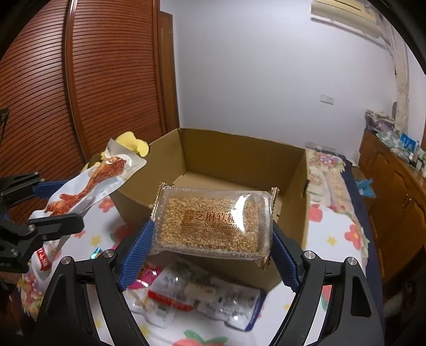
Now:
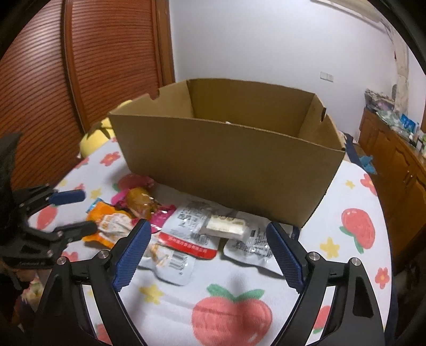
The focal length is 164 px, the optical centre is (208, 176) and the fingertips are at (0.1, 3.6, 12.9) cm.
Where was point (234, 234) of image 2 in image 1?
[204, 299]
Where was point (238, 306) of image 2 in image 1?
out of view
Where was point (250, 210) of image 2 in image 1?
[222, 276]
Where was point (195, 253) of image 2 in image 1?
[176, 306]
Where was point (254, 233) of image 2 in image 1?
[221, 299]
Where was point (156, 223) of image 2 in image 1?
[146, 280]
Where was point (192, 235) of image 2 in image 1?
[173, 294]
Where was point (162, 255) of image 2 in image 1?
[150, 306]
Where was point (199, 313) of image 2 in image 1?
out of view
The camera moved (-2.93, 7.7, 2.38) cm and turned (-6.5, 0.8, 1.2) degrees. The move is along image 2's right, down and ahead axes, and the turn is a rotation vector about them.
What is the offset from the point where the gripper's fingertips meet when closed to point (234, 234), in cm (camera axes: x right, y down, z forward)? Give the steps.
Match in image 1: (204, 299)
Lens distortion: too large to triangulate
Depth by eye ≈ 15.4 cm
Right of the camera ≈ 2.6 cm
Down from the camera ≈ 5.8 cm
Offset = (right, down, depth) - fingertips = (2.6, 5.8, 15.4) - (0.1, 3.6, 12.9) = (2.5, 2.2, 2.5) cm
Would closing now pinch that exact spot? no
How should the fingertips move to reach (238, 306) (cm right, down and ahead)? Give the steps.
Match in image 1: out of view, so can't triangulate
Depth by eye ≈ 12.2 cm
Right of the camera ≈ 3.0 cm
Down from the camera ≈ 12.8 cm
Offset = (right, down, depth) - fingertips = (3.0, 12.8, 12.2) - (0.1, 3.6, 12.9) = (2.9, 9.2, -0.7) cm
Would closing now pinch that exact spot? no
